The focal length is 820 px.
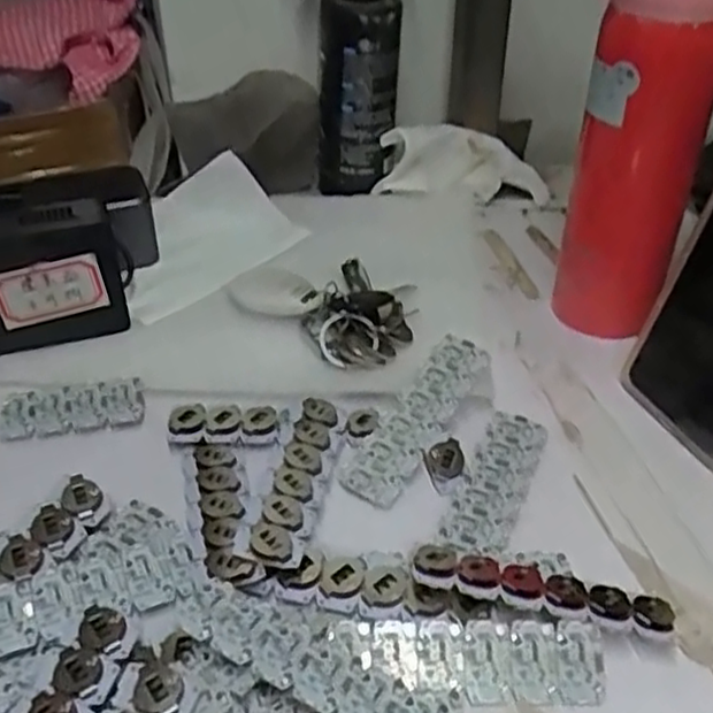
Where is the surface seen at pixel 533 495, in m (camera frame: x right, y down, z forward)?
(0.085, 0.067, 0.399)

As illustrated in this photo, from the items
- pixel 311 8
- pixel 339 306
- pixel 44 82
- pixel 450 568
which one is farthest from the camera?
pixel 44 82

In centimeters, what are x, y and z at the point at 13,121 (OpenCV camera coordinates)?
(-24.2, -16.6, 57.9)

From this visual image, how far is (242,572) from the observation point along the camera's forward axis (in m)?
0.347

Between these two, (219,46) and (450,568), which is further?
(219,46)

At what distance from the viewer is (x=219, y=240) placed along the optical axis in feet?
1.788

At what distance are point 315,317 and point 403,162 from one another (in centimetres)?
17.5

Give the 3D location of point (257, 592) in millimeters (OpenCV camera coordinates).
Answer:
(-41, 98, 345)

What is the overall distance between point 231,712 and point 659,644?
0.169 metres

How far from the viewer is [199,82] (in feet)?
2.290

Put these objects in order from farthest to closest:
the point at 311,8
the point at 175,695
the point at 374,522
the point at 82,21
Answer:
the point at 82,21, the point at 311,8, the point at 374,522, the point at 175,695

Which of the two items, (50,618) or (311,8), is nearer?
(50,618)

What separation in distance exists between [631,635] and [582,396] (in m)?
0.160

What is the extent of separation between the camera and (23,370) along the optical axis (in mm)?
463

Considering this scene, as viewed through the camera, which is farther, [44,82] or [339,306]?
[44,82]

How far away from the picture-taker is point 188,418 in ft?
1.393

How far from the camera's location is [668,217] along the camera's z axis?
0.464m

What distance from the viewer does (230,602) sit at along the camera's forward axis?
13.14 inches

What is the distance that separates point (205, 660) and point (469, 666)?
0.102m

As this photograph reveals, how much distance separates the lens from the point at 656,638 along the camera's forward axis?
0.332m

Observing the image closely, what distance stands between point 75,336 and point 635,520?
12.46 inches

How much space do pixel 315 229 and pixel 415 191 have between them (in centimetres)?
8.5

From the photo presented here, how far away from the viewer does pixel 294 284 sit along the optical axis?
492 millimetres
